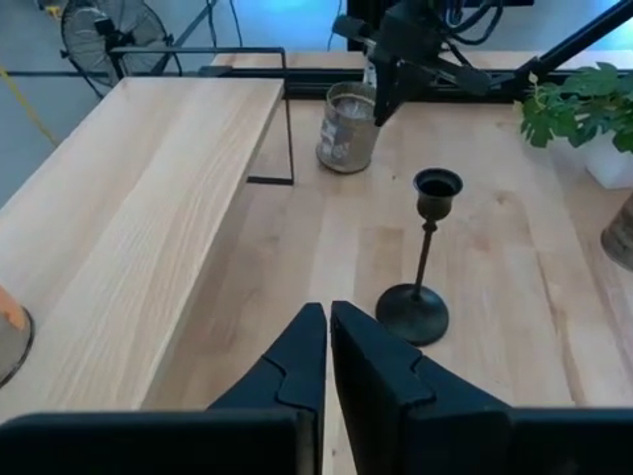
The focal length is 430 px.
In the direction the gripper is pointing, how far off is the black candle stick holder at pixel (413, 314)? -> About 26.0 cm
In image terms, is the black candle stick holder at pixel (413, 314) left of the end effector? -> No
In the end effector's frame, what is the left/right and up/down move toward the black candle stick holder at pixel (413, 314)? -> Right 11.3 cm, down 14.7 cm
